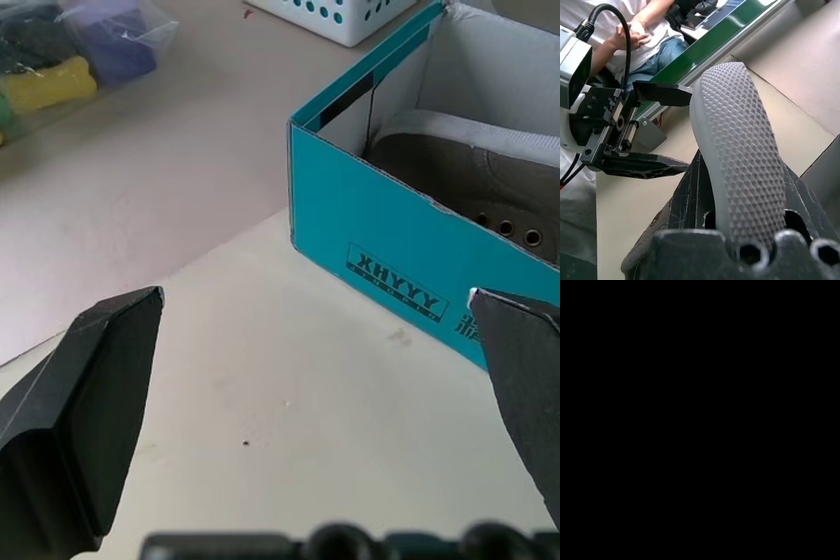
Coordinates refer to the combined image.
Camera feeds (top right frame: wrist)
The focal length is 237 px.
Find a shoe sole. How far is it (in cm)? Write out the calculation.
Position in the image: (743, 154)
Endpoints: (706, 166), (777, 149)
Apparent size = sqrt((777 - 706)^2 + (166 - 149)^2) = 73 px
Real size: about 2.1 cm
Distance from the camera = focal length * real size / apparent size = 237 * 2.1 / 73 = 6.8 cm
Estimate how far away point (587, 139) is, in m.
0.21
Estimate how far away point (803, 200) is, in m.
0.07
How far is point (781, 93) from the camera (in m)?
0.38
